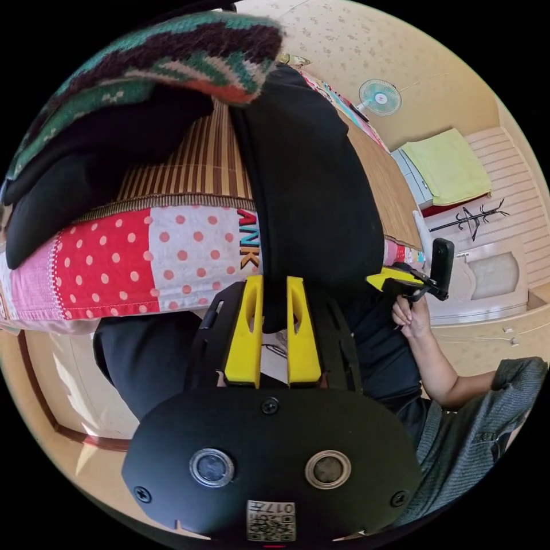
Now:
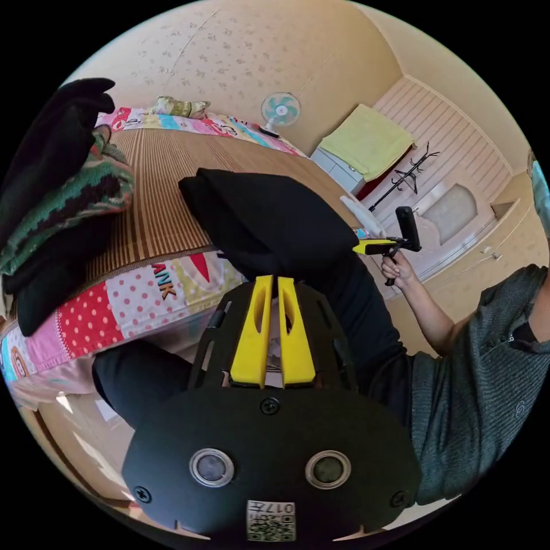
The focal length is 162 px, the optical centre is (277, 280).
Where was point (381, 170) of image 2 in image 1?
[451, 201]
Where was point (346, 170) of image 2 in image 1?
[419, 184]
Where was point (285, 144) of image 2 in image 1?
[373, 132]
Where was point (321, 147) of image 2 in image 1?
[402, 150]
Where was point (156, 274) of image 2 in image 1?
[241, 227]
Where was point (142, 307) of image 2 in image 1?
[206, 272]
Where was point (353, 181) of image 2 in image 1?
[422, 197]
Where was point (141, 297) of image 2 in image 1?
[208, 254]
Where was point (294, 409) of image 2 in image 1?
on the gripper
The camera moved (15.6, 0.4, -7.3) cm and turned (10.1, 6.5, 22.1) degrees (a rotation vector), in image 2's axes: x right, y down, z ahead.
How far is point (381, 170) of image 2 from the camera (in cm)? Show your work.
In image 1: (451, 201)
Lens distortion: too large to triangulate
Depth by eye ≈ 189.5 cm
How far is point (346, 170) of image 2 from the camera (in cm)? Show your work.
In image 1: (419, 184)
Lens distortion: too large to triangulate
Depth by eye ≈ 219.4 cm
